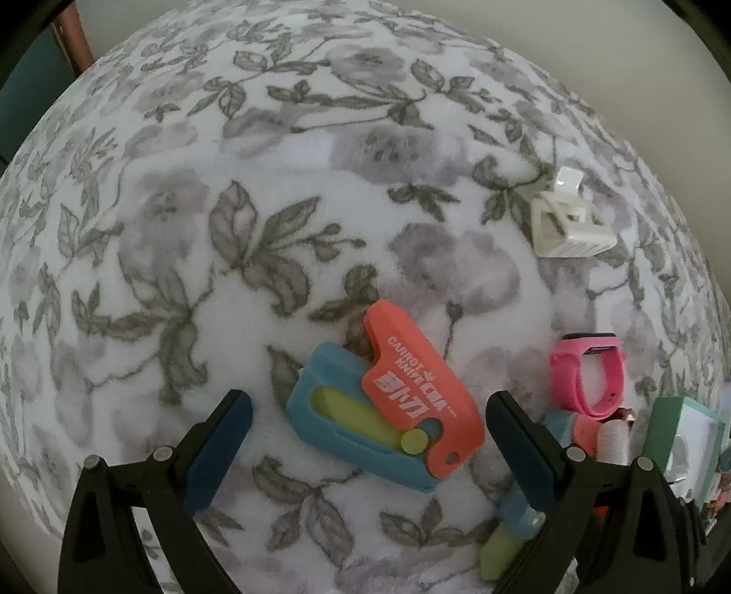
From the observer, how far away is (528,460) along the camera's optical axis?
0.070 meters

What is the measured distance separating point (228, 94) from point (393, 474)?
247 mm

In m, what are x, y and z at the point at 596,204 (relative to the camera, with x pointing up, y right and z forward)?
(0.070, 0.167, 0.152)

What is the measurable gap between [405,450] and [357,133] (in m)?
0.148

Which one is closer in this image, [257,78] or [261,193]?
[261,193]

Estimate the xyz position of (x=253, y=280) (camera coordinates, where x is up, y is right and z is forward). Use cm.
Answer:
(0.8, -5.0, 12.1)

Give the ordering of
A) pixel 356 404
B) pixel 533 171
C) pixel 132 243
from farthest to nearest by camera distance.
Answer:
1. pixel 533 171
2. pixel 132 243
3. pixel 356 404

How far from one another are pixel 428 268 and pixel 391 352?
51 mm

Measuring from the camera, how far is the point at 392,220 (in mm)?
136

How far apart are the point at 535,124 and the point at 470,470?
251 mm

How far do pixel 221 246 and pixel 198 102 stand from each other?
13.3 centimetres

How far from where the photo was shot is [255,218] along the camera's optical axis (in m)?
0.128

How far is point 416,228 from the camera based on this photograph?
13.6 centimetres

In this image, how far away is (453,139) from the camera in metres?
0.137

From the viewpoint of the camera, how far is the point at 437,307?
12.8cm

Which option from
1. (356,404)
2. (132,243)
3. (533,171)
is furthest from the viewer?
(533,171)

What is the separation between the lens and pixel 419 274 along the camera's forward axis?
0.130m

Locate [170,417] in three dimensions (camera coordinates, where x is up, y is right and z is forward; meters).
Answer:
(-0.054, -0.090, 0.101)

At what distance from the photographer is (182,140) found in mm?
138

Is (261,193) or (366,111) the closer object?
(261,193)

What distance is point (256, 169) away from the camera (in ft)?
0.436

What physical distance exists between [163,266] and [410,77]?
0.688 ft

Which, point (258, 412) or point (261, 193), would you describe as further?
point (261, 193)
